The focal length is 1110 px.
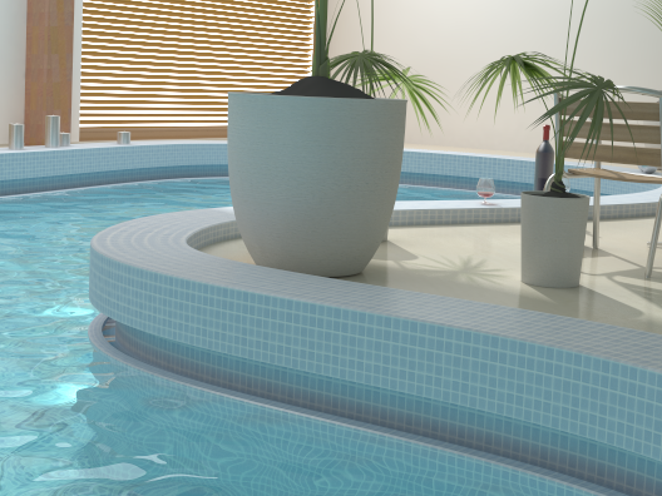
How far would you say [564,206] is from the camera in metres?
3.94

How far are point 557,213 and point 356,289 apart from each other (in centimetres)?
97

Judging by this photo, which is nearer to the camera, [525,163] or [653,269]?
[653,269]

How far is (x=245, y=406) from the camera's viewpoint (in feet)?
10.8

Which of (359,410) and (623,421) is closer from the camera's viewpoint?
(623,421)

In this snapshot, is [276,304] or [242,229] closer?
[276,304]

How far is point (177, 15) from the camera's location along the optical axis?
1217 cm

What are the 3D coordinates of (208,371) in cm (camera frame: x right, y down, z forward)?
(-39, 39, 353)

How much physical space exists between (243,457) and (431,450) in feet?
1.65

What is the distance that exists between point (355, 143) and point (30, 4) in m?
6.89

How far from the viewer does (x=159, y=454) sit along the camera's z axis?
284 centimetres

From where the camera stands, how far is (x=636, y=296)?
3.92 m

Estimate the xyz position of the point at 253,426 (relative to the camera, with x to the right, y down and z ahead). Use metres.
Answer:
(-0.21, 0.49, 3.10)

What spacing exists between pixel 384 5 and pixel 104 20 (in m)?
3.76

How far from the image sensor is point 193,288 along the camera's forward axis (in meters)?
3.40

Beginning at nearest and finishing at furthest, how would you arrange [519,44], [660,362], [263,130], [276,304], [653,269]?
1. [660,362]
2. [276,304]
3. [263,130]
4. [653,269]
5. [519,44]

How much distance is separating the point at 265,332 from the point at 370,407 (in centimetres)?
37

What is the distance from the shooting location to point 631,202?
6.48 metres

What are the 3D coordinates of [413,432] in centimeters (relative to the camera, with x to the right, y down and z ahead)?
(23, 51, 312)

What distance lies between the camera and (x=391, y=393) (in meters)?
3.16

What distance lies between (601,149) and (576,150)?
13 cm

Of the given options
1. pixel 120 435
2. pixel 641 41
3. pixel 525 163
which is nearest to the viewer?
pixel 120 435

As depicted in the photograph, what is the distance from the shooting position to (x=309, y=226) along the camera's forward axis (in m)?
3.84
